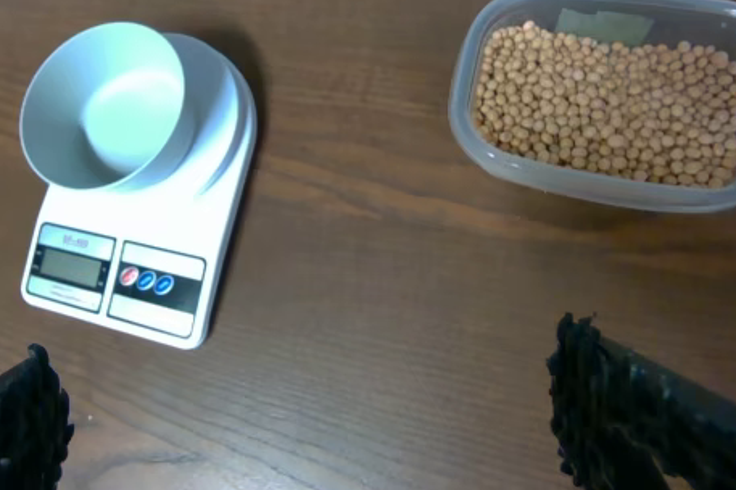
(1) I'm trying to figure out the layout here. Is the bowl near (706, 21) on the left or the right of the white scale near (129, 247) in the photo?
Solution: Right
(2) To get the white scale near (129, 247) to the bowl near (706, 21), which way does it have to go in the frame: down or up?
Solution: Up
